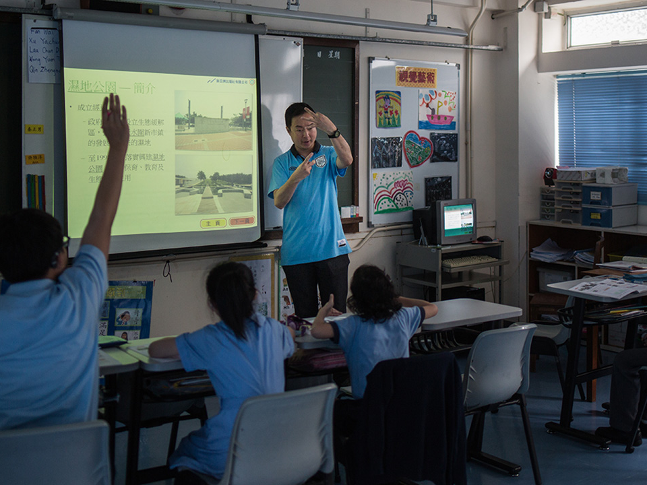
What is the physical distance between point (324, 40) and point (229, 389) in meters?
3.45

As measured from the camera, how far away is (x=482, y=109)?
620 centimetres

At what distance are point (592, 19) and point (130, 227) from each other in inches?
166

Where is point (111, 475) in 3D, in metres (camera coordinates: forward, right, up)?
(2.26, -0.67, -0.74)

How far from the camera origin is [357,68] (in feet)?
17.4

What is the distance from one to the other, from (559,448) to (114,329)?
107 inches

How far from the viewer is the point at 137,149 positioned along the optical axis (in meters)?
4.42

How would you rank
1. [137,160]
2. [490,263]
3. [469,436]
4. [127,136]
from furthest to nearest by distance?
[490,263], [137,160], [469,436], [127,136]

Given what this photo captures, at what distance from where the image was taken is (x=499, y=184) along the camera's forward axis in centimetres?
629

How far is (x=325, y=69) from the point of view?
517cm

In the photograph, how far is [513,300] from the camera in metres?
6.34

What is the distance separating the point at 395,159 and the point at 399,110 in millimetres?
385

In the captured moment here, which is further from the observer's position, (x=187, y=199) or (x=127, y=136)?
(x=187, y=199)

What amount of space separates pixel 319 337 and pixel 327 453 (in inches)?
19.8

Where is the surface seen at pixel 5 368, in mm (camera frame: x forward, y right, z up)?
(1800, -802, -317)

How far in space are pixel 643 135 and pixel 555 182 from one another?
2.59ft

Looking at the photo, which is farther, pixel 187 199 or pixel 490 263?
pixel 490 263

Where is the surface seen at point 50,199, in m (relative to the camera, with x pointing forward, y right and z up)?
(4.15, -1.59, 0.25)

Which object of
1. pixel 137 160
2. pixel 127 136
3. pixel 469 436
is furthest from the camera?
pixel 137 160

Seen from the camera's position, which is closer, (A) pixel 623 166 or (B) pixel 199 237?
(B) pixel 199 237

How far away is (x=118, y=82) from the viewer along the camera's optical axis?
4299 mm

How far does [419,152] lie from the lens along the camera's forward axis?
228 inches

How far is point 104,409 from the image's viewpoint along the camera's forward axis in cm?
256
